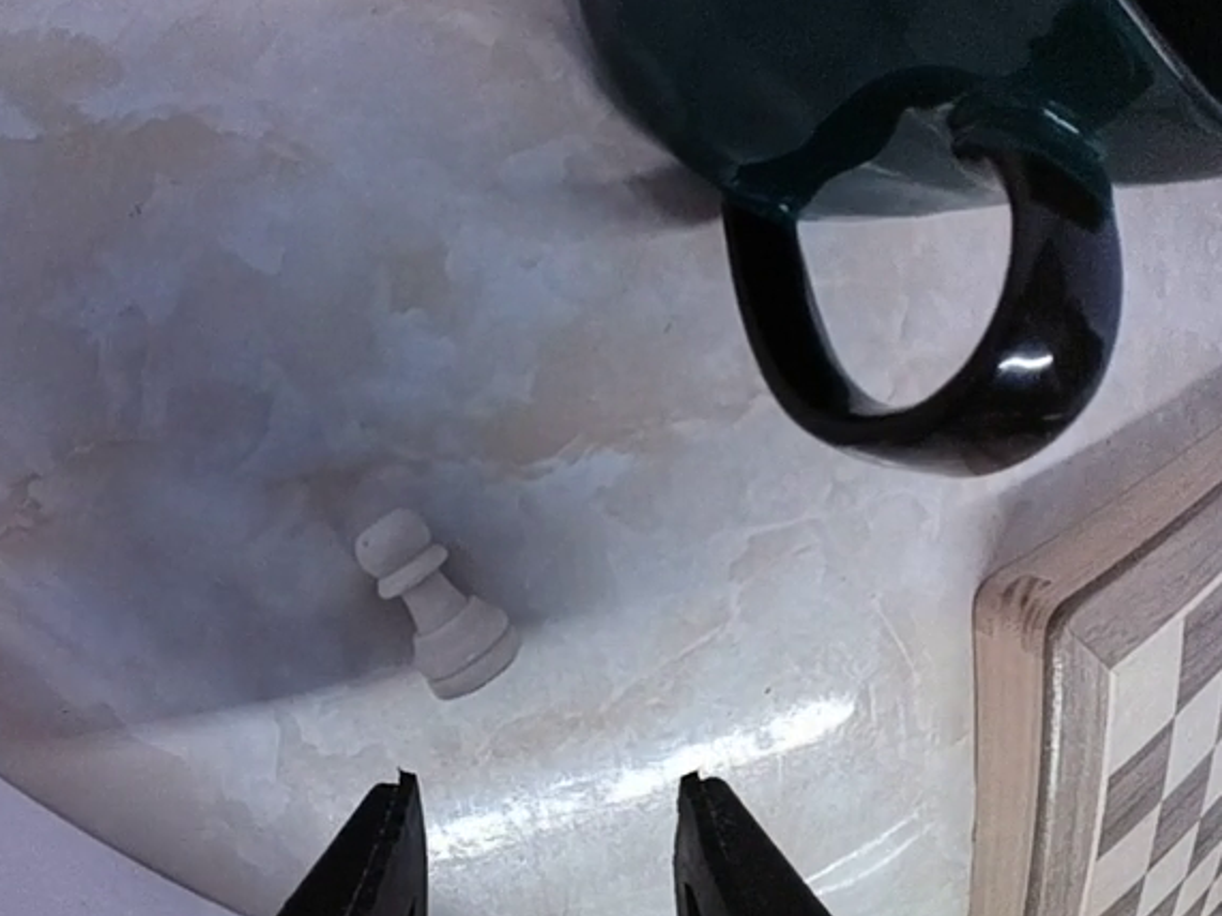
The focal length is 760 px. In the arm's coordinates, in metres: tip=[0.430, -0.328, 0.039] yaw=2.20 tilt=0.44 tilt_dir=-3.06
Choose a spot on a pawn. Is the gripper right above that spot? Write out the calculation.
Pawn: at (467, 640)
Spot straight below the gripper: (508, 728)
Gap right in the image ≈ -0.006 m
Gap up in the image ≈ 0.017 m
Image right, in the arm's axes = (cos(yaw), sin(yaw)) = (cos(2.20), sin(2.20)) = (-0.589, 0.808)
Image up, in the arm's axes = (-sin(yaw), cos(yaw)) = (-0.808, -0.589)
Move = gap right * image right + gap up * image up = -0.006 * (-0.589, 0.808) + 0.017 * (-0.808, -0.589) = (-0.010, -0.015) m
Target = tip + move = (0.430, -0.328) + (-0.010, -0.015) = (0.420, -0.343) m
Distance to move = sqrt((-0.010)^2 + (-0.015)^2) = 0.018 m
Lined up (within 0.02 m)? 0.018 < 0.02, so yes
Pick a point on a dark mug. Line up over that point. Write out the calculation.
Dark mug: at (863, 63)
Spot straight below the gripper: (508, 728)
Gap right in the image ≈ 0.025 m
Gap up in the image ≈ 0.089 m
Image right, in the arm's axes = (cos(yaw), sin(yaw)) = (cos(2.20), sin(2.20)) = (-0.589, 0.808)
Image up, in the arm's axes = (-sin(yaw), cos(yaw)) = (-0.808, -0.589)
Move = gap right * image right + gap up * image up = 0.025 * (-0.589, 0.808) + 0.089 * (-0.808, -0.589) = (-0.087, -0.032) m
Target = tip + move = (0.430, -0.328) + (-0.087, -0.032) = (0.343, -0.360) m
Distance to move = sqrt((-0.087)^2 + (-0.032)^2) = 0.093 m
Lined up before the move (within 0.02 m)? 0.093 >= 0.02, so no
